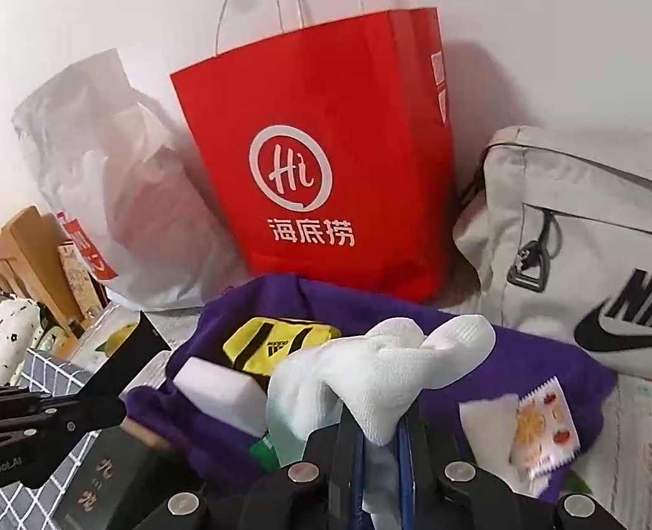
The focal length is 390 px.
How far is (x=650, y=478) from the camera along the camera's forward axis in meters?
0.171

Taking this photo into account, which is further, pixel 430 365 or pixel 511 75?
pixel 511 75

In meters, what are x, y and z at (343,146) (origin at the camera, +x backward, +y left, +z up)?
(-0.295, -0.012, 0.094)

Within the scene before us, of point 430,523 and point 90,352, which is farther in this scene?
point 90,352

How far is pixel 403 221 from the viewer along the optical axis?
1.036 feet

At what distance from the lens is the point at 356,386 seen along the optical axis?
10.3cm

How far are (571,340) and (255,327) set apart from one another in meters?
0.287

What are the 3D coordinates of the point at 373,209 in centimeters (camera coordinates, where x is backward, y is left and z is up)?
(-32.0, -3.9, 4.7)

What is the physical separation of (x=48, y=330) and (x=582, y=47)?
1.440 metres

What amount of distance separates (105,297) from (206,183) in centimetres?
53.7

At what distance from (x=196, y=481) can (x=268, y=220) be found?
0.253m

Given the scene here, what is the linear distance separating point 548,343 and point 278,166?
0.272m

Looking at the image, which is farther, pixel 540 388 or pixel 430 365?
pixel 540 388

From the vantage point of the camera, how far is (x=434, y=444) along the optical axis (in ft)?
0.274

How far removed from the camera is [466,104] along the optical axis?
1.148ft

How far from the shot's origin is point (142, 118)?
37.2 cm

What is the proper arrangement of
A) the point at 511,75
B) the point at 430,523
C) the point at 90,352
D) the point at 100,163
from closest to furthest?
the point at 430,523 < the point at 511,75 < the point at 100,163 < the point at 90,352

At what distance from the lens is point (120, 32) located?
1.456 ft

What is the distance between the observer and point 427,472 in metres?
0.070

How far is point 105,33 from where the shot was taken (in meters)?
0.452

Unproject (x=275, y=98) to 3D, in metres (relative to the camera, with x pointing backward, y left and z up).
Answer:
(-0.294, 0.044, 0.135)

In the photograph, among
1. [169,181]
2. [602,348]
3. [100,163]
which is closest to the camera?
[602,348]

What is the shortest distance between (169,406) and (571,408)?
33.1 cm
